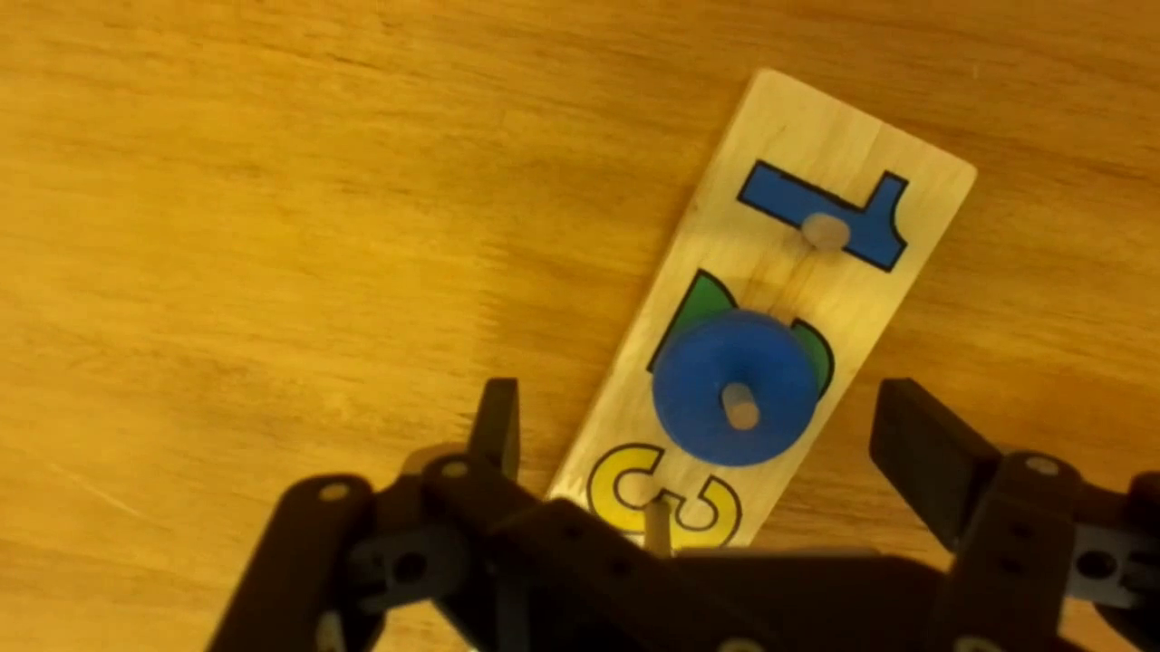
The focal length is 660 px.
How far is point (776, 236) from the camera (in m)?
0.16
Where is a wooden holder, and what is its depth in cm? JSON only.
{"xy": [835, 130], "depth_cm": 15.0}
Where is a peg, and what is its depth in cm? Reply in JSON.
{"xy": [739, 407], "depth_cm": 14.9}
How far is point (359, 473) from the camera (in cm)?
19.3
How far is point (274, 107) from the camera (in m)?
0.17
